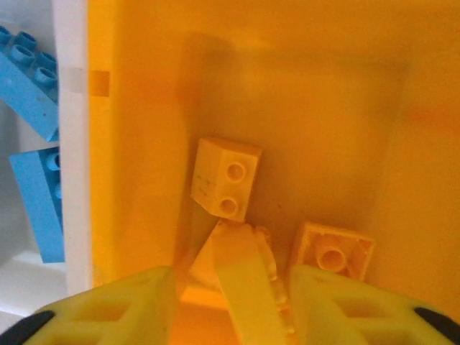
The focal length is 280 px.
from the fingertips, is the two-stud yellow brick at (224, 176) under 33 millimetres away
No
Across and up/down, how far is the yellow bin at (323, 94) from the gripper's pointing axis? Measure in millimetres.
Right: 43 millimetres, then up: 48 millimetres
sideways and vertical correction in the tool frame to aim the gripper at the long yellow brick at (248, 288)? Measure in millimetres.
Right: 7 millimetres, then down: 23 millimetres
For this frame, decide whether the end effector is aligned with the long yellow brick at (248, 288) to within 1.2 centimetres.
No
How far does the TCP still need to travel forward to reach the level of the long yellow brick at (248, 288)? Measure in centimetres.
About 1.7 centimetres
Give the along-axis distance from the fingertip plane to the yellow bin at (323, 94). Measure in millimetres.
About 64 millimetres
